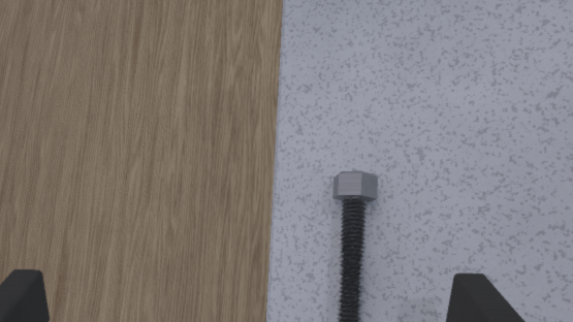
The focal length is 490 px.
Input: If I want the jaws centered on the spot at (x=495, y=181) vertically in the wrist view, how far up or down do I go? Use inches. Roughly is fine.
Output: 1 inch up
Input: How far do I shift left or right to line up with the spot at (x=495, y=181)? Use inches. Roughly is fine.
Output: 3 inches right
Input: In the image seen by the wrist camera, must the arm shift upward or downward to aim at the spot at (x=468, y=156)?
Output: up
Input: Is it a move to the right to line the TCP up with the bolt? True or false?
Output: true
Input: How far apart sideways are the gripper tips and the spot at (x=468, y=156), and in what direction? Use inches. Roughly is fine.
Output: 3 inches right
